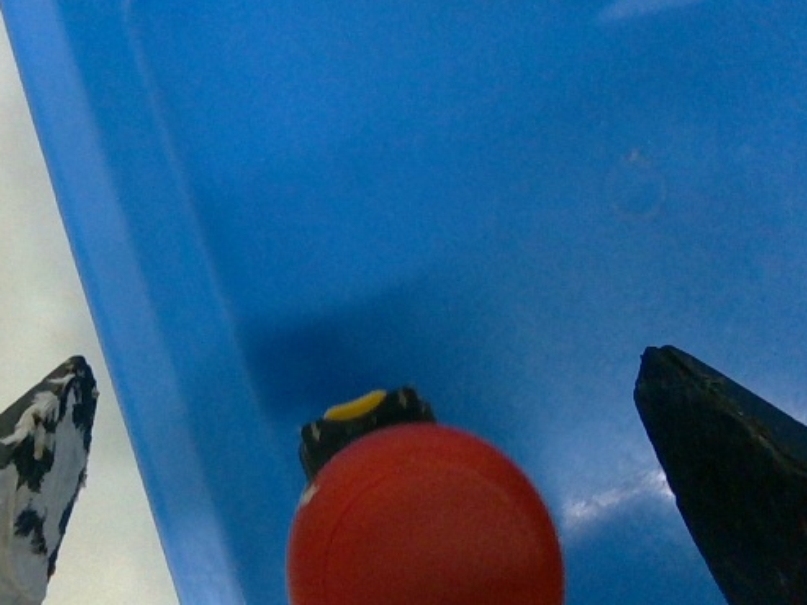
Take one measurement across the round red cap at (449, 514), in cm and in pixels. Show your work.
True size ~ 3.2 cm
Edge pixels: (297, 514), (549, 514)
Size in pixels = 549 - 297 = 252 px
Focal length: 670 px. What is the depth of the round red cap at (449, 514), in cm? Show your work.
Depth = focal length * true size / size in pixels = 670 * 3.2 / 252 = 8.5 cm
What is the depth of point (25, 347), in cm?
17.1
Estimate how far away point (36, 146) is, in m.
0.182
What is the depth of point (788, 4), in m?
0.179
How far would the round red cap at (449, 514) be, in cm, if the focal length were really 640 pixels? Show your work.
Depth = focal length * true size / size in pixels = 640 * 3.2 / 252 = 8.1 cm
